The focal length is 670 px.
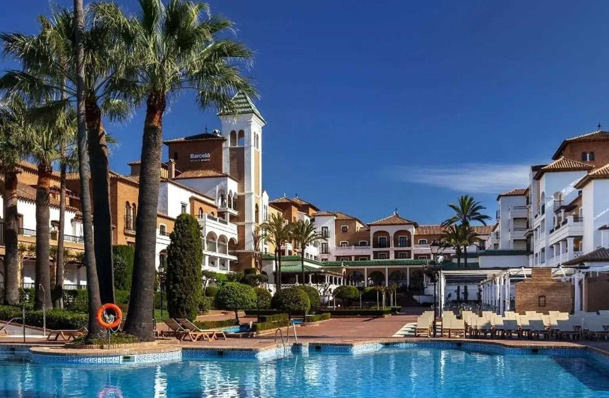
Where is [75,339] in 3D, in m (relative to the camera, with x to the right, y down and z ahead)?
(-6.61, 4.06, 19.65)

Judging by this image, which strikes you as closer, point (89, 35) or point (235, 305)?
point (89, 35)

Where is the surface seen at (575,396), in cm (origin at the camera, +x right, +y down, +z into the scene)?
(513, 374, 1271)

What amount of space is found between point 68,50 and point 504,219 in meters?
62.4

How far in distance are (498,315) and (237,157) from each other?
139 ft

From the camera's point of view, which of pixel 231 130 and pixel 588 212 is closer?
pixel 588 212

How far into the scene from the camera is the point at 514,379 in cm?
1494

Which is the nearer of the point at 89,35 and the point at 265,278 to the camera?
the point at 89,35

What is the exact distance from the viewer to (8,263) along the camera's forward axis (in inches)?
1092

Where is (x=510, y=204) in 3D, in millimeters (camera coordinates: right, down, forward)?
(23048, 670, 74822)

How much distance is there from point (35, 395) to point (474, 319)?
16.8 meters

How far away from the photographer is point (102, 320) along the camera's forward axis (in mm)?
18686

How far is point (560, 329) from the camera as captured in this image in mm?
23070

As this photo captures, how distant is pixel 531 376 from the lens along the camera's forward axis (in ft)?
50.3

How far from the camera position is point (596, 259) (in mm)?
35285

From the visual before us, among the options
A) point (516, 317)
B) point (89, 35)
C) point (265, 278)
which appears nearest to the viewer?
point (89, 35)

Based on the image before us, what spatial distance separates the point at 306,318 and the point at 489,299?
20548 millimetres

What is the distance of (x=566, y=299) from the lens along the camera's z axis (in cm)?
4047

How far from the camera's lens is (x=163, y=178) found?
5275cm

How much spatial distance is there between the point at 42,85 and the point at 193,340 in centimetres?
904

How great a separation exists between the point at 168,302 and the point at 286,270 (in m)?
29.4

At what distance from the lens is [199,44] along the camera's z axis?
19718 millimetres

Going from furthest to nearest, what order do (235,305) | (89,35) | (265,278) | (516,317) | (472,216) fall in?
1. (472,216)
2. (265,278)
3. (235,305)
4. (516,317)
5. (89,35)
